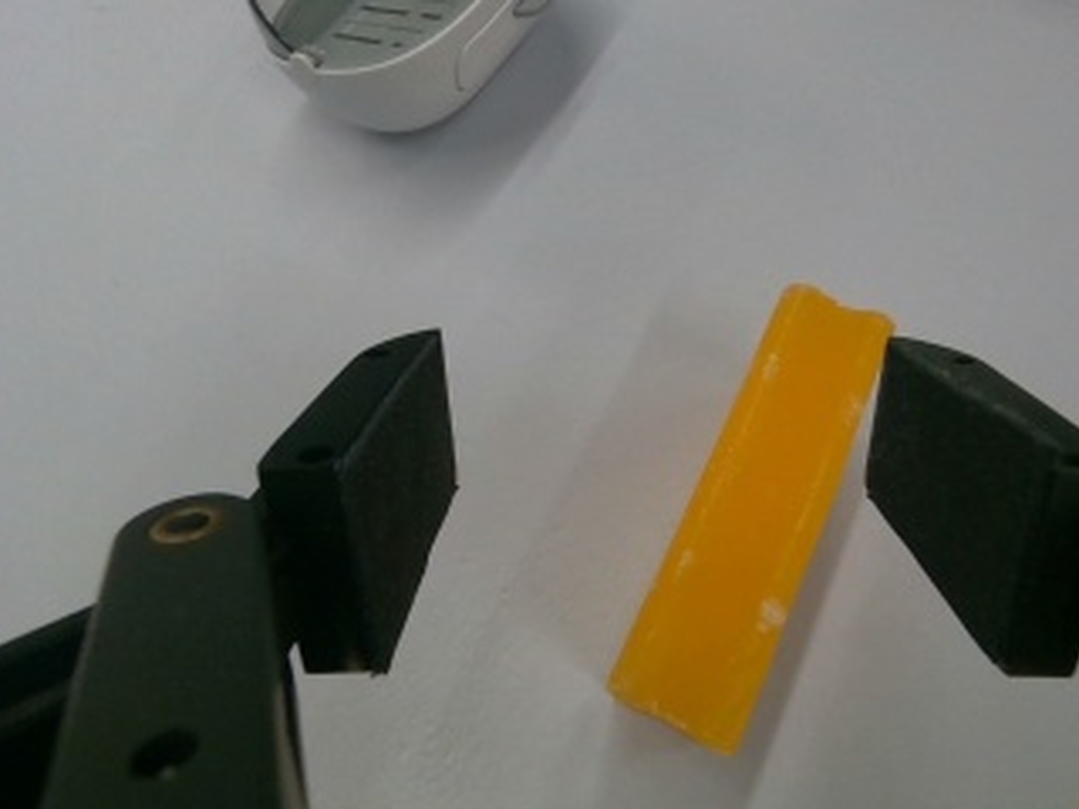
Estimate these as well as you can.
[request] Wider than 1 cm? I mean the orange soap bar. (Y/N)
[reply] Y.
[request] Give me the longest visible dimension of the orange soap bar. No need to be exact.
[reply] Physically, the orange soap bar is about 10 cm in length.
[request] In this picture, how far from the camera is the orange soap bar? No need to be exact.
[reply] The orange soap bar is at a depth of 14 cm.
